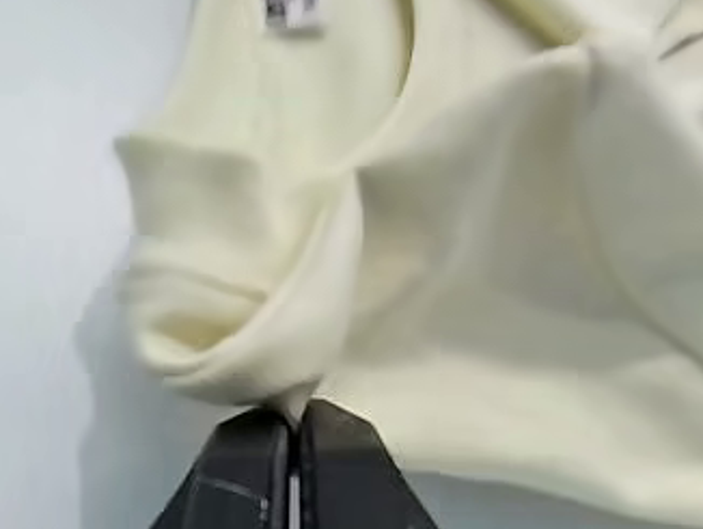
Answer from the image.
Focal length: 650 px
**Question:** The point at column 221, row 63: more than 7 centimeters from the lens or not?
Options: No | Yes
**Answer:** Yes

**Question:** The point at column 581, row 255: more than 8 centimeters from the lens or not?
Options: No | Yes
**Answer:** Yes

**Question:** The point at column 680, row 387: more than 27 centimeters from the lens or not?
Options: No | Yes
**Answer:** No

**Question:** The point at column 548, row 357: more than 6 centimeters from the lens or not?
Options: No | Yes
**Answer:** Yes

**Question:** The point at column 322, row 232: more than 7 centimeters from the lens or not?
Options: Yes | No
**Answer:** Yes

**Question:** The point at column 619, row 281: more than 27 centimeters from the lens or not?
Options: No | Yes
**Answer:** No

